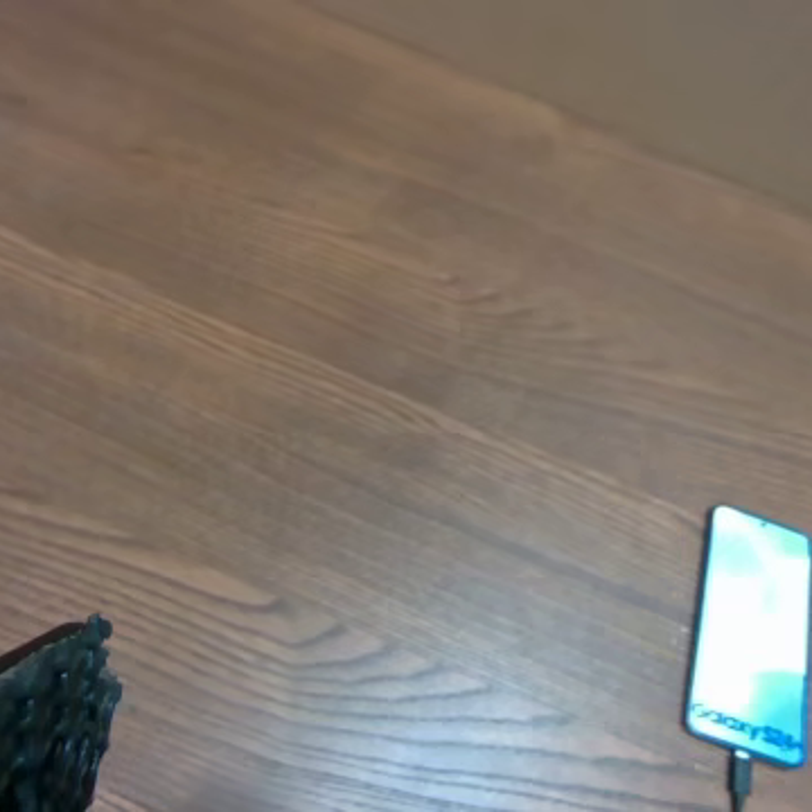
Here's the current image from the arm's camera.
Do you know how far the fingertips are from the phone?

Around 44.1 cm

